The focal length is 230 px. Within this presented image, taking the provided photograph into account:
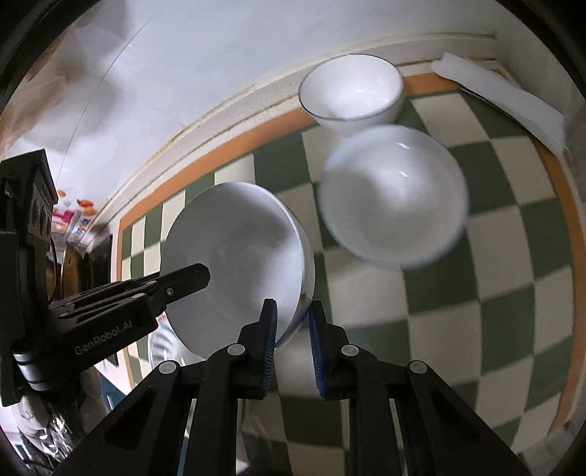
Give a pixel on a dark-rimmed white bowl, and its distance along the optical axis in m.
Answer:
(352,92), 0.240 m

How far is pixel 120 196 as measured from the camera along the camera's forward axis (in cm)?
42.2

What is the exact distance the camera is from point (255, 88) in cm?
25.6

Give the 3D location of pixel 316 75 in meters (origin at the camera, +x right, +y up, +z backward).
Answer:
(0.032, 0.223, -0.230)

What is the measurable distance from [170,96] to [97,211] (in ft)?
1.531

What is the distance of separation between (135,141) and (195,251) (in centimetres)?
30.1

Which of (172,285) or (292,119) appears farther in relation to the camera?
(292,119)

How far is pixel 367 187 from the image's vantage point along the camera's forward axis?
8.00 inches

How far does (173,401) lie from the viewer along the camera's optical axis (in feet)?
0.171

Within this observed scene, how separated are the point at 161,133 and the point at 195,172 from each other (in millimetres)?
96

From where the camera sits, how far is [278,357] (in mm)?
234

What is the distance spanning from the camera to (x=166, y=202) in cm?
37.7

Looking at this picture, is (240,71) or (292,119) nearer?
(240,71)

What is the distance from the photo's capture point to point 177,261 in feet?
0.518

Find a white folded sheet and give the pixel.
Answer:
(498,95)

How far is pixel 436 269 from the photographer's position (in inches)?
7.03

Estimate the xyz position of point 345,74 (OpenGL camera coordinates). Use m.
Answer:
(0.070, 0.227, -0.227)

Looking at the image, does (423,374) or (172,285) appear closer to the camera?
(423,374)

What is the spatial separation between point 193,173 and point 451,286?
1.317 ft
